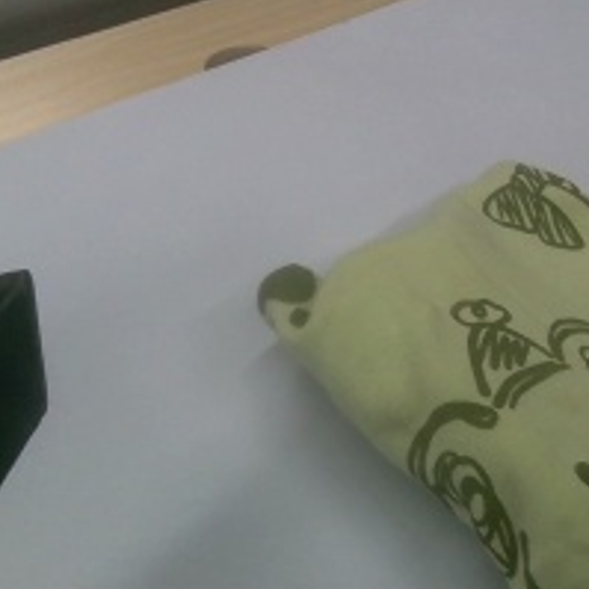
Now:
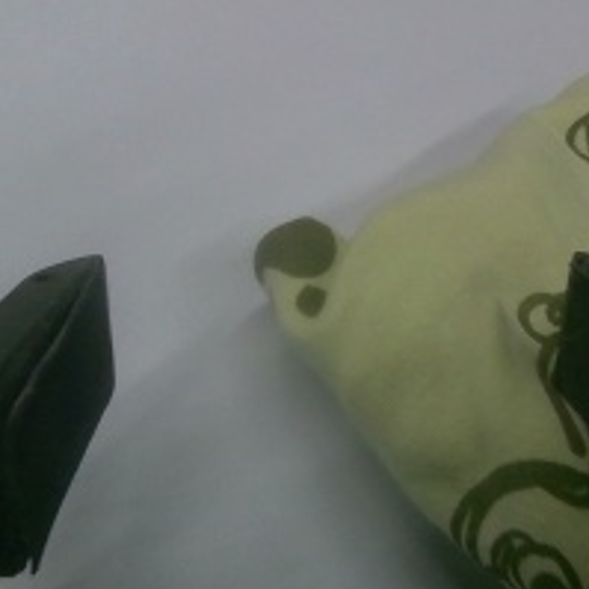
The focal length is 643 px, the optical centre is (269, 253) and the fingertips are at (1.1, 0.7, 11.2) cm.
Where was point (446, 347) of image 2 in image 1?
[394, 337]
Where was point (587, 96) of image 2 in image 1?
[498, 177]
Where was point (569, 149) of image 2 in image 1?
[485, 216]
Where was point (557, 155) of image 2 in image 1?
[477, 220]
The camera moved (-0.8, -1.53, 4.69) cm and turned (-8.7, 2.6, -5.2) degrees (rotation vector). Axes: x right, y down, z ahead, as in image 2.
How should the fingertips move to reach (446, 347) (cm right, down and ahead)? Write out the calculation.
Match in image 1: (394, 337)
Lens distortion: small
With the camera's turn undone = (394, 337) rotated by (8.7, -2.6, 5.2) degrees = (359, 248)
Shift in y = 248 - 347 = -99 px
Pixels from centre = 248 - 253 = -5 px
Depth = (focal length * move down - pixels from centre * move ahead) / shift = (643 * (-1.53) - (-5) * 4.69) / (-99) = (-983.79 - (-23.45)) / (-99) = -960.34 / (-99) = 9.7 cm
Right of the camera = (x - centre x) * depth / focal length = (446 - 269) * 9.7 / 643 = 2.7 cm
Down from the camera = (y - centre y) * depth / focal length = (347 - 253) * 9.7 / 643 = 1.4 cm
Offset = (right, down, depth) - fingertips = (2.7, 1.4, 9.7) - (1.1, 0.7, 11.2) = (1.6, 0.7, -1.5) cm
If I closed now, would that point be between the fingertips? yes
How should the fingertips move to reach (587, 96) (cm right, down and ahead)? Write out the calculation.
Match in image 1: (498, 177)
Lens distortion: small
With the camera's turn undone = (498, 177) rotated by (8.7, -2.6, 5.2) degrees = (482, 98)
Shift in x = 482 - 587 = -105 px
Pixels from centre = 482 - 269 = 213 px
Depth = (focal length * move right - pixels from centre * move ahead) / shift = (643 * (-0.8) - 213 * 4.69) / (-105) = (-514.4 - 998.97) / (-105) = -1513.37 / (-105) = 14.4 cm
Right of the camera = (x - centre x) * depth / focal length = (587 - 269) * 14.4 / 643 = 7.1 cm
Down from the camera = (y - centre y) * depth / focal length = (96 - 253) * 14.4 / 643 = -3.5 cm
Offset = (right, down, depth) - fingertips = (7.1, -3.5, 14.4) - (1.1, 0.7, 11.2) = (6.0, -4.2, 3.2) cm
If I closed now, would that point be between the fingertips? no
